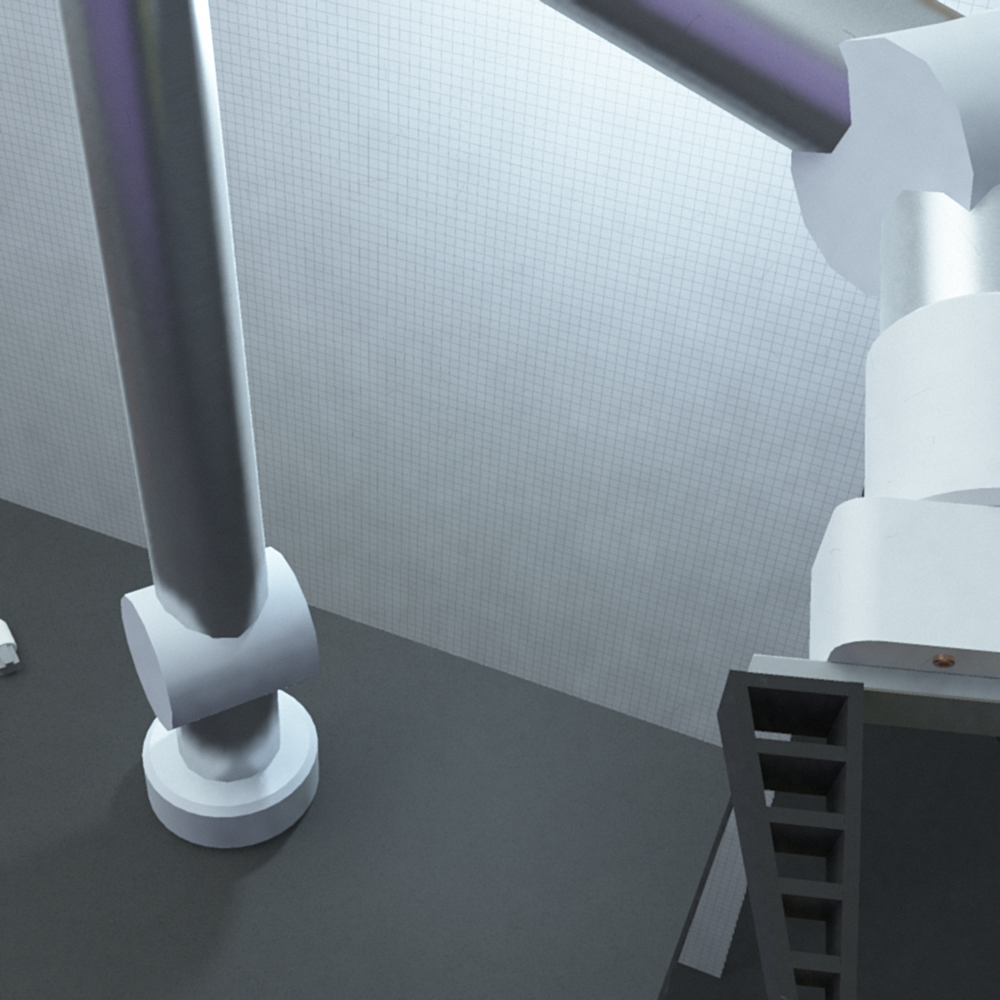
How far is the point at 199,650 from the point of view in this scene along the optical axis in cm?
70.1

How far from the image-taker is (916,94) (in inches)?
14.83

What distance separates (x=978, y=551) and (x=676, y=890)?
493 millimetres

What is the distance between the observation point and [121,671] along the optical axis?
2.864 feet

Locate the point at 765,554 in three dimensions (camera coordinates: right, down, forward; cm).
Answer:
(21.6, 4.4, 119.9)

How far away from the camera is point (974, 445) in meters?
0.338

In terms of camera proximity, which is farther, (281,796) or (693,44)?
(281,796)

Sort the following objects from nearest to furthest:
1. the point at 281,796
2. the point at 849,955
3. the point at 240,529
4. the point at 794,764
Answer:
1. the point at 849,955
2. the point at 794,764
3. the point at 240,529
4. the point at 281,796

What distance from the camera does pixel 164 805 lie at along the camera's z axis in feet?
2.538

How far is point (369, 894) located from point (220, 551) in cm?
21.4

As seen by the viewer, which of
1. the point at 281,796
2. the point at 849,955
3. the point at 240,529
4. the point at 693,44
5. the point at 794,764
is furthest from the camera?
the point at 281,796

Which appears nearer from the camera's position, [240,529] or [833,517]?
[833,517]

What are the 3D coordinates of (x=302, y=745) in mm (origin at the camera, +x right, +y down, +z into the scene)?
(-107, 133, 795)

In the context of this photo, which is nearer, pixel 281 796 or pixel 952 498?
pixel 952 498

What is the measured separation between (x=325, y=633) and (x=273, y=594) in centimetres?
18.8

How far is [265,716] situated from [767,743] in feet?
1.553

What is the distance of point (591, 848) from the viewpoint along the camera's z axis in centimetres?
79.8

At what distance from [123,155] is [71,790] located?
0.395m

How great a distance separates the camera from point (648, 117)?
1.003 metres

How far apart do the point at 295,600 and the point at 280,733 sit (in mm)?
111

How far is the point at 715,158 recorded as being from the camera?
3.287 feet

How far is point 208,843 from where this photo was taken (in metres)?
0.778

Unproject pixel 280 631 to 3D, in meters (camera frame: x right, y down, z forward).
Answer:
(-0.107, 0.064, 0.718)
